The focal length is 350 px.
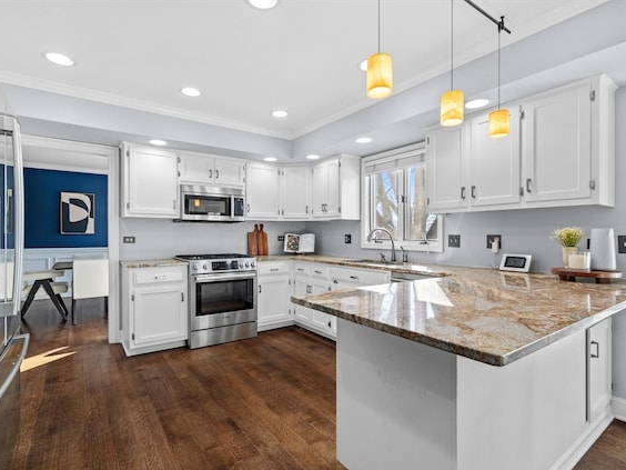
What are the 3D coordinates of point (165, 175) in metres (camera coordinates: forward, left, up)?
(3.83, 1.64, 0.66)

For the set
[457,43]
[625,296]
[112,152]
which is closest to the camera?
[625,296]

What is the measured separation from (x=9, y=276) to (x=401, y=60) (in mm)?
2710

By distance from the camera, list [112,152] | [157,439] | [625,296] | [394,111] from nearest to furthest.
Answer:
[625,296] < [157,439] < [394,111] < [112,152]

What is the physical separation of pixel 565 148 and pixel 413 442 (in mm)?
2088

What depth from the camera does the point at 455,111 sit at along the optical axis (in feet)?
5.62

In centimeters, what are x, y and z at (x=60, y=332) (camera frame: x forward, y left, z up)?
(421, 311, -120)

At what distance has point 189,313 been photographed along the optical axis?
12.1ft

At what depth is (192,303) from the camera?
144 inches

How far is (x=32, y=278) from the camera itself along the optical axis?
4722 millimetres

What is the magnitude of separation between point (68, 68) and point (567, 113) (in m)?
3.63

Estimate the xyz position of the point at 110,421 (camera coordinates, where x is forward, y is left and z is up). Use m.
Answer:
(2.24, 1.32, -1.22)

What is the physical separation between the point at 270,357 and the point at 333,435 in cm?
142

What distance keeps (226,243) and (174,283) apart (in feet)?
3.63

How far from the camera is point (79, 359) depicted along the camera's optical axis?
3.34 m

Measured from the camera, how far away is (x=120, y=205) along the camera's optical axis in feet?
12.4

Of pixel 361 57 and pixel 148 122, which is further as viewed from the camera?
pixel 148 122

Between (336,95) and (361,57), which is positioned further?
(336,95)

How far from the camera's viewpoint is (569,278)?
221 cm

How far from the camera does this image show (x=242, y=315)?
3.98 m

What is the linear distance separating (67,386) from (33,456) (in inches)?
38.7

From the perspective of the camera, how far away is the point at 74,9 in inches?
79.4

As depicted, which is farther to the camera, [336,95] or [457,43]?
[336,95]
